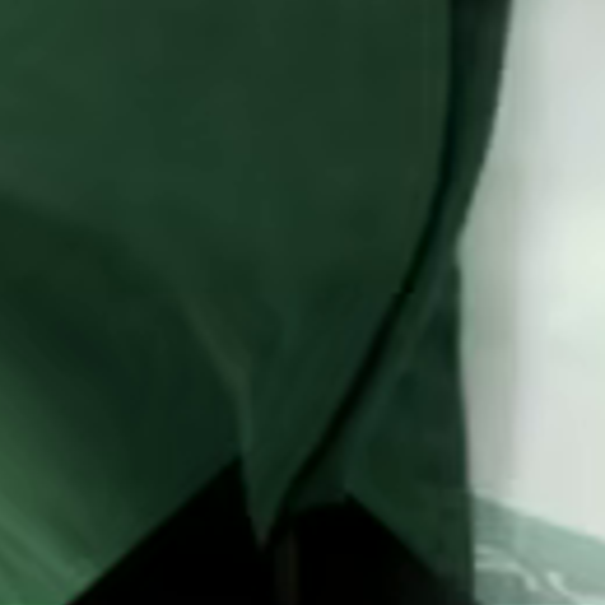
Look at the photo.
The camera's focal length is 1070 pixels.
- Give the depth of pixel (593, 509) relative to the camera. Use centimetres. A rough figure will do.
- 23 centimetres
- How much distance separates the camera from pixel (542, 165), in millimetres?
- 192 millimetres
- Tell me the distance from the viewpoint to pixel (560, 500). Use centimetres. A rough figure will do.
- 23 centimetres
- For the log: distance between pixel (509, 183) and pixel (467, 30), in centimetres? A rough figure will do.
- 3 centimetres
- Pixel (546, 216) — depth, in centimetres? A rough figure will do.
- 20 centimetres
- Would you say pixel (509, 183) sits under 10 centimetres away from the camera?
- no
